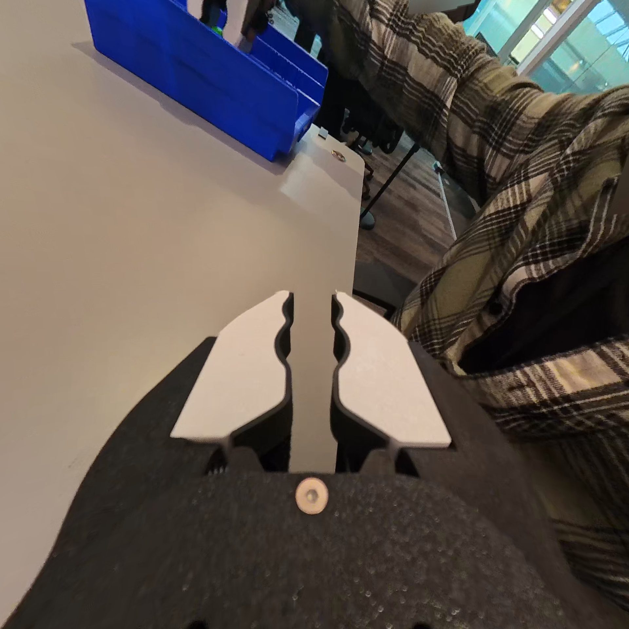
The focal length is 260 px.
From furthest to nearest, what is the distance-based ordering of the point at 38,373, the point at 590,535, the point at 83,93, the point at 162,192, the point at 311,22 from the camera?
the point at 311,22 → the point at 83,93 → the point at 162,192 → the point at 590,535 → the point at 38,373

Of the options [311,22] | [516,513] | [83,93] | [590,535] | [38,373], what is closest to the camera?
[516,513]

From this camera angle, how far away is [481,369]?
295 mm

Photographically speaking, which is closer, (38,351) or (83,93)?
(38,351)

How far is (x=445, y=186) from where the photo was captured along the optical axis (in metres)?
3.599

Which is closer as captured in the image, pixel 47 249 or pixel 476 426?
pixel 476 426

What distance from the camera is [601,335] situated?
0.216 metres

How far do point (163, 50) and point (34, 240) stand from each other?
30.8 cm

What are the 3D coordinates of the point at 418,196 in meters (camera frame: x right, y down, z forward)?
(1.133, -1.286, 2.874)

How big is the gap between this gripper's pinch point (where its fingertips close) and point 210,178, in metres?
0.276

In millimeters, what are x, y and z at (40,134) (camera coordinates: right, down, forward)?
(-257, -168, 247)

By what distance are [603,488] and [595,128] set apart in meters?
0.326

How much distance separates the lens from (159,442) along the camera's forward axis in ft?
0.200

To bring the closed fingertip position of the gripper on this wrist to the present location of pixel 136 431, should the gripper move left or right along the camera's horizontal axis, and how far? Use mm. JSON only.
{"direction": "left", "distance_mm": 42}

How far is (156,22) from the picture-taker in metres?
0.311

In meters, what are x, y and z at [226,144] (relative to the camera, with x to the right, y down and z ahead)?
(-0.127, -0.244, 0.380)

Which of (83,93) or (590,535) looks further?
(83,93)

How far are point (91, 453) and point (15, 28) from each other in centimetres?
48.7

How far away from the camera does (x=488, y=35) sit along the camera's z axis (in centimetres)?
367.7

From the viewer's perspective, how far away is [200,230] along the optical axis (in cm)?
27.8

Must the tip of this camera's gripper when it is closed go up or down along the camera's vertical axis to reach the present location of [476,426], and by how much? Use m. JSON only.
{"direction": "down", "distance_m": 0.038}

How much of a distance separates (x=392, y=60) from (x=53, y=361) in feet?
1.728

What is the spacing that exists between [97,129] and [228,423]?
1.238 feet

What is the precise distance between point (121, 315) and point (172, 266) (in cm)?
6.3

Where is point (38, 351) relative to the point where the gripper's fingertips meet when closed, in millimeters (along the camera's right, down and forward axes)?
(-174, 33, 23)

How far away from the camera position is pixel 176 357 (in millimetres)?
203

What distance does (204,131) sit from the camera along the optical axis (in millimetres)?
373
